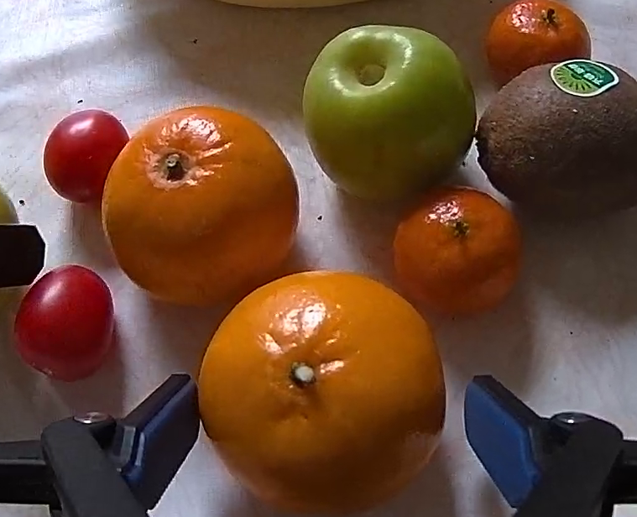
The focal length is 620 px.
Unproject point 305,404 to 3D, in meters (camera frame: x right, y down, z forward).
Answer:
(-0.002, 0.027, 0.115)

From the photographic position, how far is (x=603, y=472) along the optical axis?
0.252ft

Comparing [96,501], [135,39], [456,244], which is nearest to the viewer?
[96,501]

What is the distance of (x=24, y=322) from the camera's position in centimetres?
17.0

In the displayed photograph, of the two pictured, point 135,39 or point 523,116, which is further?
point 135,39

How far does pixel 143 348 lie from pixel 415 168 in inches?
3.89

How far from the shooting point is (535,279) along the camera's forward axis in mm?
189

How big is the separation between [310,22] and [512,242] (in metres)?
0.13

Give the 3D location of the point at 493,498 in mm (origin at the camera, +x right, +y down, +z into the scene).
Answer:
(49, 68, 162)

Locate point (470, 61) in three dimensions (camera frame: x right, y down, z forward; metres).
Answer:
(0.058, -0.075, 0.225)

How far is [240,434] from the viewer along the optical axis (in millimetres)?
119

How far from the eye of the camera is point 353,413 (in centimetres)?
11.4

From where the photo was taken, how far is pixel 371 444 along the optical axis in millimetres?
114

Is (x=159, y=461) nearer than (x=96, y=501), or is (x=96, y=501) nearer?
(x=96, y=501)

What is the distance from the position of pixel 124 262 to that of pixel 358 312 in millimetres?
82

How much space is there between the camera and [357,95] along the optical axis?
0.557ft

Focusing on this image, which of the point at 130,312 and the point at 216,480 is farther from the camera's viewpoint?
the point at 130,312

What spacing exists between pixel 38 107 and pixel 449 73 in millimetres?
165

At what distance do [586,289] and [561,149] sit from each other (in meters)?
0.05

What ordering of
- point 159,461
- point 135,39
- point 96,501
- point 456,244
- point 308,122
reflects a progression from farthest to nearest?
point 135,39 → point 308,122 → point 456,244 → point 159,461 → point 96,501

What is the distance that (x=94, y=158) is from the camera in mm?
196

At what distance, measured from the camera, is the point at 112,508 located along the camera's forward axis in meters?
0.07

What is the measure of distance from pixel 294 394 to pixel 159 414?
0.03 metres
